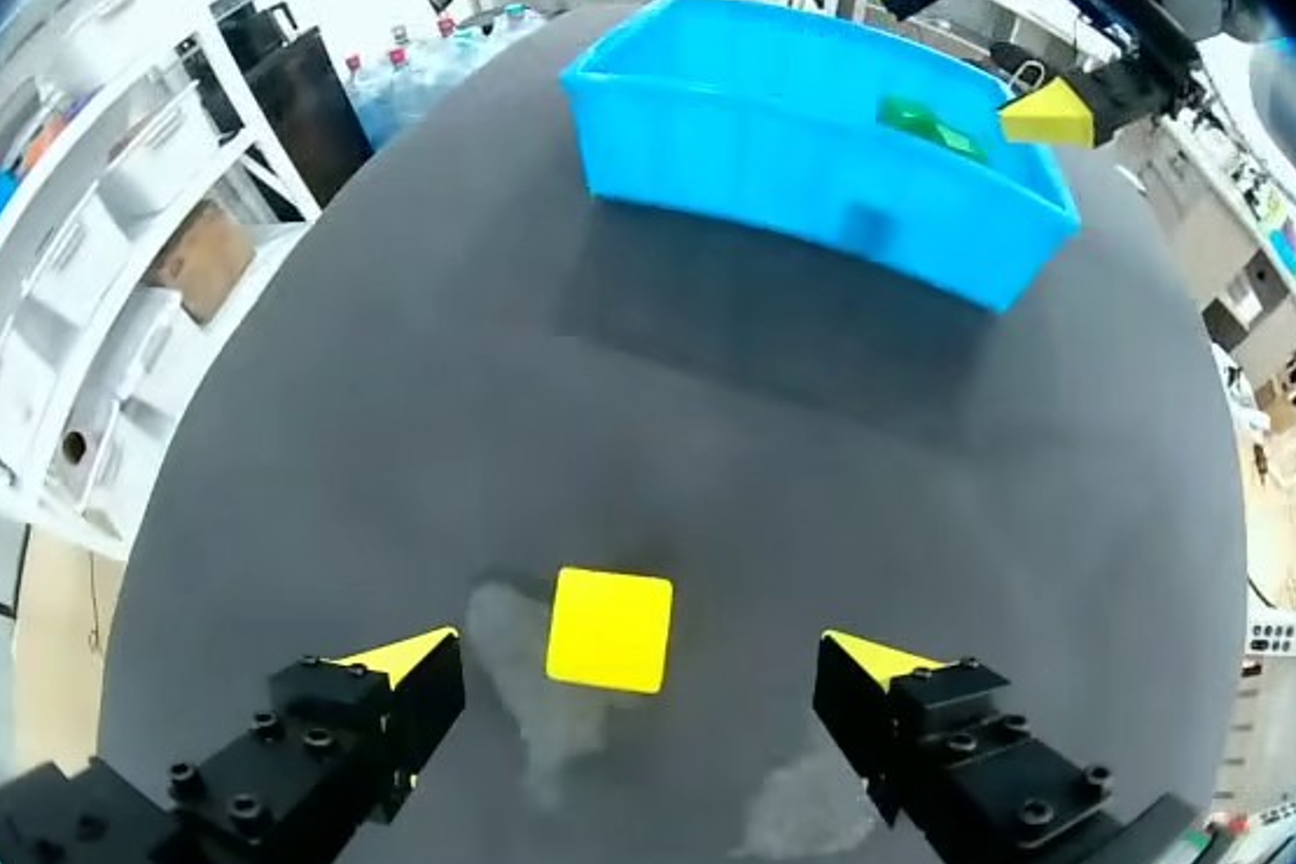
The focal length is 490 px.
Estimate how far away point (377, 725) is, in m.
0.064
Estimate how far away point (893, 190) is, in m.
0.159
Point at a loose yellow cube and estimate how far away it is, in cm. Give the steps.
Pixel: (608, 626)
Endpoints: (549, 624), (670, 638)
Size in the image = sqrt((670 - 549)**2 + (638 - 624)**2) = 122 px
Physical size ~ 3.2 cm
Depth = focal length * physical size / size in the image = 490 * 3.2 / 122 = 12.9 cm
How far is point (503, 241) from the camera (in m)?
0.219
